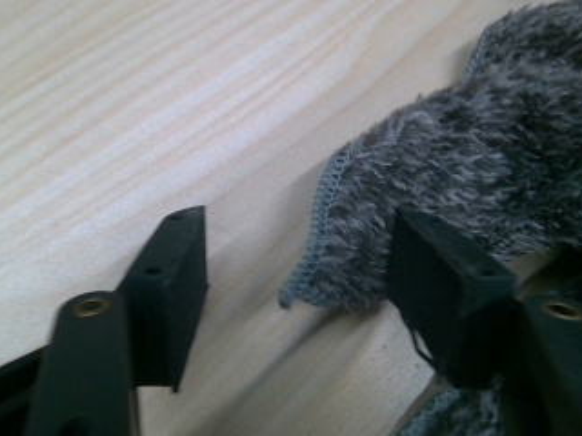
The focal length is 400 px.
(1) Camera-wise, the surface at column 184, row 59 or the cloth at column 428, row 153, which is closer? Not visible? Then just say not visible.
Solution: the cloth at column 428, row 153
